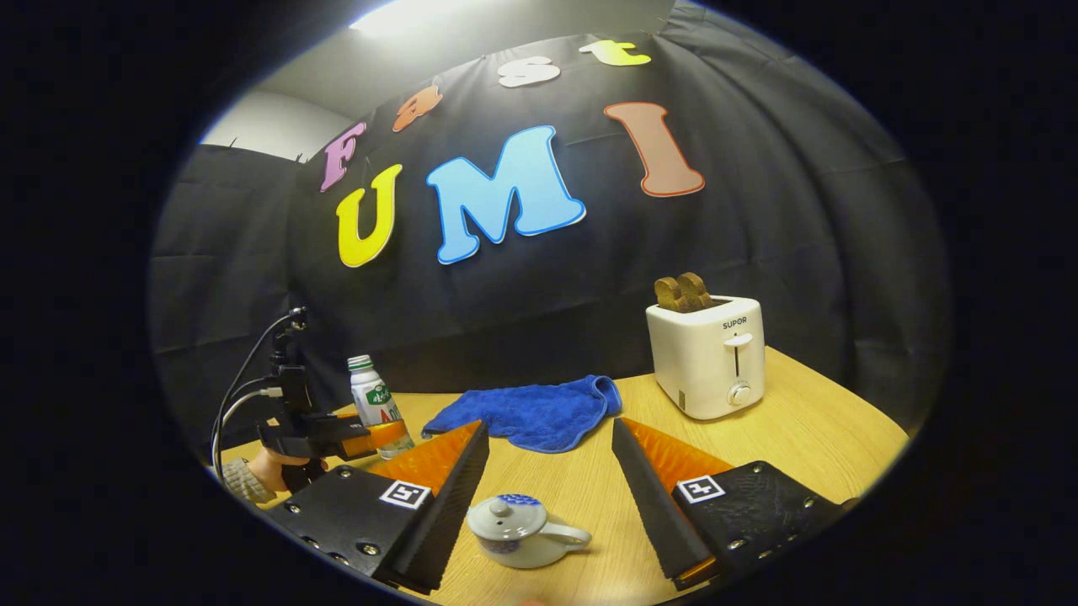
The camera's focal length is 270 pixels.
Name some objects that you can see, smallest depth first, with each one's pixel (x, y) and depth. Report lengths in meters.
1. white toaster: [710, 362], 0.271 m
2. blue cloth: [534, 417], 0.406 m
3. brown letter I: [668, 173], 0.493 m
4. blue letter M: [526, 167], 0.538 m
5. yellow letter U: [354, 251], 0.659 m

